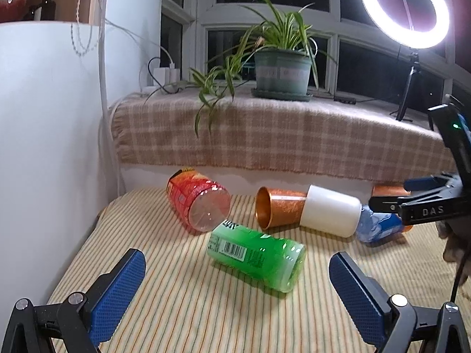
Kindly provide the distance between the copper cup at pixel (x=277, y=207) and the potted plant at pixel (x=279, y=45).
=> ~13.8 inches
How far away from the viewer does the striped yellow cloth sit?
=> ~8.5 inches
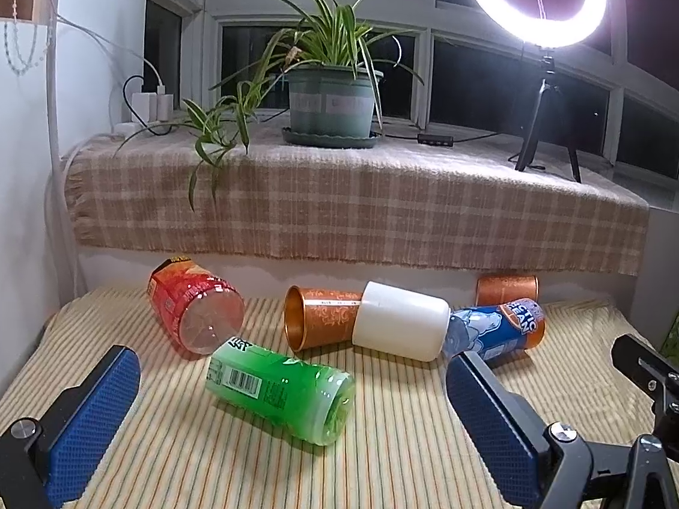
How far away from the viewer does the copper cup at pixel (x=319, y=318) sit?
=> ~14.6 inches
